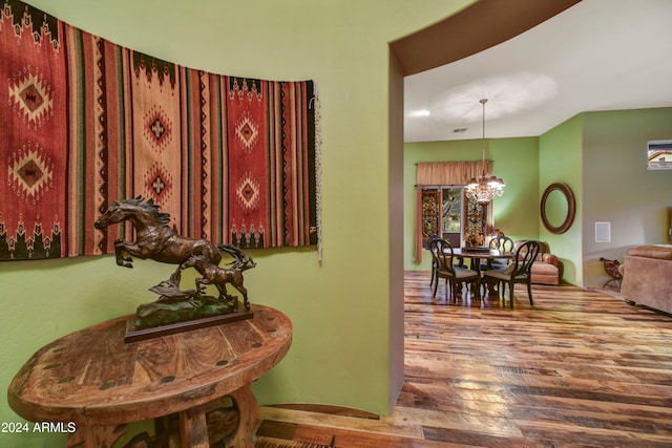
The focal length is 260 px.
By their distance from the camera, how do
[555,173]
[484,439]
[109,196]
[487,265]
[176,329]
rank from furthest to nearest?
[555,173], [487,265], [484,439], [109,196], [176,329]

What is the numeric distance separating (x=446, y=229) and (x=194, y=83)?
6081 mm

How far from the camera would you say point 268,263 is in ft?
5.03

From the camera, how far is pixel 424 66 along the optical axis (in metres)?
1.70

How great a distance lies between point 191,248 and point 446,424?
1.65 meters

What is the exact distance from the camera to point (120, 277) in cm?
121

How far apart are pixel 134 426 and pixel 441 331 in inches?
103

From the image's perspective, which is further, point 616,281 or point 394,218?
point 616,281

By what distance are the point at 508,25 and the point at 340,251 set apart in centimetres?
151

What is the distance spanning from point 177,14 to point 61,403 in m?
1.75

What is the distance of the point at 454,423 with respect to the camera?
1.47m

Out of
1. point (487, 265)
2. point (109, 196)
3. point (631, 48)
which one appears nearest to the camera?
point (109, 196)

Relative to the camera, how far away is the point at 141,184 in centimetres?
123

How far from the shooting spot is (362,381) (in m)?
1.51

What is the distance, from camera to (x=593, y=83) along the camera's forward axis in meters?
3.52

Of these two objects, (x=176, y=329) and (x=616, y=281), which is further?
(x=616, y=281)

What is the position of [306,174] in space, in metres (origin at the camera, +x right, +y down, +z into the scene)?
(-0.18, -0.29, 1.51)

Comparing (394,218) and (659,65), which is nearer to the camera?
(394,218)

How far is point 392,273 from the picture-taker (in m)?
1.53

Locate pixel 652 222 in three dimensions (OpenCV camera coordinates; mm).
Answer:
(5352, -18, 4348)

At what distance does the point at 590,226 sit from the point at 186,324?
6.20m

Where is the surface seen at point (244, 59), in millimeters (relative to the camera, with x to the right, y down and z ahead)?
(-535, -960, 1497)

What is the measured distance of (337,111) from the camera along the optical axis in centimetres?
150
